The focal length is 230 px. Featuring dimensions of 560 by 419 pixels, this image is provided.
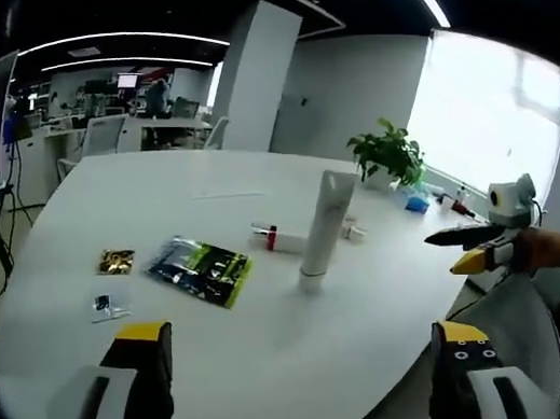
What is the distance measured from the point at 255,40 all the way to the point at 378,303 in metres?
3.216

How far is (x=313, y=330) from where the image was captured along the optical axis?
0.269m

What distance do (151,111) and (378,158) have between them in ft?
13.614

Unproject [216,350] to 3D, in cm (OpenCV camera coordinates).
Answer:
(-7.7, 15.8, 21.7)

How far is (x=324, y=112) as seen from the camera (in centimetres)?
311.4

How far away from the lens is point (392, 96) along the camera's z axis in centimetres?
229.5

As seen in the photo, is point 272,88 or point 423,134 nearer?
point 423,134

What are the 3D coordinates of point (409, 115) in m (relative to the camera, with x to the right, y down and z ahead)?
(1.452, -1.114, 2.166)

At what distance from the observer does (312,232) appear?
0.304 m

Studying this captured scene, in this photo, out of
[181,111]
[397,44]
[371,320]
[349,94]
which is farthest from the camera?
[181,111]

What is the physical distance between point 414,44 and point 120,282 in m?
3.270

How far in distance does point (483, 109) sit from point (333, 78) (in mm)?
2130

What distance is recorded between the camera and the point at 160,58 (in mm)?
4391

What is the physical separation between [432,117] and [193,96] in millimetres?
5492

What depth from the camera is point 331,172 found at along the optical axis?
0.869 feet

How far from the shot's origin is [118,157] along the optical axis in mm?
800

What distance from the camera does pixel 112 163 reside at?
0.723 meters

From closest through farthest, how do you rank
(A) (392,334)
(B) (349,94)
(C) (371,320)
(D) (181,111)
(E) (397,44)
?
(A) (392,334) < (C) (371,320) < (E) (397,44) < (B) (349,94) < (D) (181,111)

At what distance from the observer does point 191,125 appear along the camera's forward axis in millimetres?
2291

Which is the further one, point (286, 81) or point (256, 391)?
point (286, 81)

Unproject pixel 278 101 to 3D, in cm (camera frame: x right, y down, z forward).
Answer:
(-4.5, -155.0, 303.3)

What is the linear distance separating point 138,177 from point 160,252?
424mm

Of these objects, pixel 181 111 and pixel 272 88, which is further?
pixel 181 111
